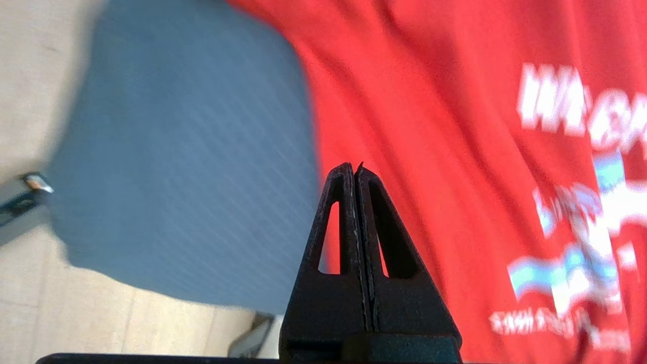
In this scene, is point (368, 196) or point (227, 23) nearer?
point (368, 196)

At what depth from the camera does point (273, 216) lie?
0.627 feet

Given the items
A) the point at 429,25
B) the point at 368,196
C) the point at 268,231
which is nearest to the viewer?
the point at 368,196

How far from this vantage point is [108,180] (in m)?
0.19

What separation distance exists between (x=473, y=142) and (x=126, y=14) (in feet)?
0.63

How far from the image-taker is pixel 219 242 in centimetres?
19.8

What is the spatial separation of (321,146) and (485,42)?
0.10 m

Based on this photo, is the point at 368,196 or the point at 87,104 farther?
the point at 87,104

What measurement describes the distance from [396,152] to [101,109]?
16.3cm

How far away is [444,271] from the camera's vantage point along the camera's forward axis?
0.20m

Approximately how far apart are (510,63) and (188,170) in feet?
0.59

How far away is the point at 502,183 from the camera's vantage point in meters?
0.19

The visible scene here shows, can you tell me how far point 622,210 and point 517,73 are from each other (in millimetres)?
124

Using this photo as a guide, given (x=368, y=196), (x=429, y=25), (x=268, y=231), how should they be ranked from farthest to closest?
(x=268, y=231) > (x=429, y=25) > (x=368, y=196)

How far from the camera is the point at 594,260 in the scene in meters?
0.22

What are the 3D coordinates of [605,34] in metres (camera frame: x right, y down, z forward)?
(0.150, -0.080, 0.171)

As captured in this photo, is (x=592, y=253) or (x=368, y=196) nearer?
(x=368, y=196)

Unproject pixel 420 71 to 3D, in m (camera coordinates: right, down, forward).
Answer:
(0.049, -0.056, 0.161)

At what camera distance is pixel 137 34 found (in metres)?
0.16

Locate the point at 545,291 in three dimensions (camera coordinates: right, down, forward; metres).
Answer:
(0.154, 0.074, 0.221)

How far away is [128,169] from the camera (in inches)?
7.24

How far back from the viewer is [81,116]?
186 millimetres

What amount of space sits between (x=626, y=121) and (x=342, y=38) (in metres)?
0.18
